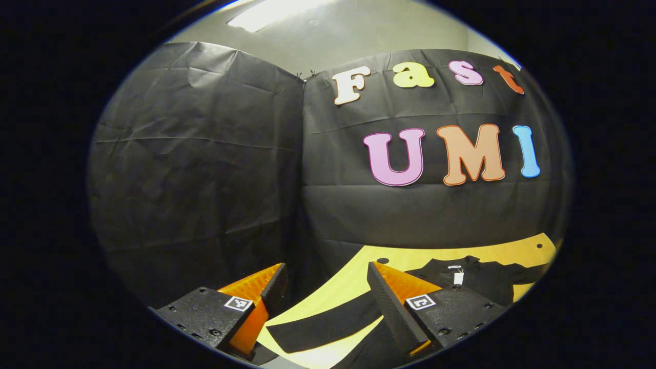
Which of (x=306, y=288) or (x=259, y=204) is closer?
(x=259, y=204)

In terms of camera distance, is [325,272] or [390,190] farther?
[325,272]

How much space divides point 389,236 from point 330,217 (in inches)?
13.60

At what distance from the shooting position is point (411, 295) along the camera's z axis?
71 millimetres

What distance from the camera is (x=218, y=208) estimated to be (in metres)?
0.490

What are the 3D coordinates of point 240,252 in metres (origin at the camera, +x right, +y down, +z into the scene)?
(-0.348, 0.299, 0.530)

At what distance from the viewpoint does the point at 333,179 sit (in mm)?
896

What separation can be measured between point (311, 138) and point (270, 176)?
0.425m

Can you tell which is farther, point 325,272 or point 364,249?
point 325,272

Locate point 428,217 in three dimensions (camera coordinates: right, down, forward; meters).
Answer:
(0.457, 0.162, 0.625)

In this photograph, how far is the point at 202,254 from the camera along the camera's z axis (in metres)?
0.391

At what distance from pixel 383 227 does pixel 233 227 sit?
66.7cm

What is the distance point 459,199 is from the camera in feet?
1.788

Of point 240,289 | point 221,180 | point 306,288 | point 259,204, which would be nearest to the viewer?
point 240,289

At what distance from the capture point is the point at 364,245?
788mm

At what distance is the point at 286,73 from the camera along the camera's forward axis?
0.937 metres

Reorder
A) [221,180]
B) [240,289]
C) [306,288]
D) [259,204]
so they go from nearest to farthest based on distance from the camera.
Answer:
1. [240,289]
2. [221,180]
3. [259,204]
4. [306,288]

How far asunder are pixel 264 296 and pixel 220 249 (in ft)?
1.814

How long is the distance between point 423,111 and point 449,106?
0.158 metres

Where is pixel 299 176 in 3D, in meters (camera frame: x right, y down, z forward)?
(-0.169, -0.065, 0.952)

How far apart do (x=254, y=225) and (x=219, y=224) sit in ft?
0.535

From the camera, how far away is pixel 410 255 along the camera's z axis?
56.8cm

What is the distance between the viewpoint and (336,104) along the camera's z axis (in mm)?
908
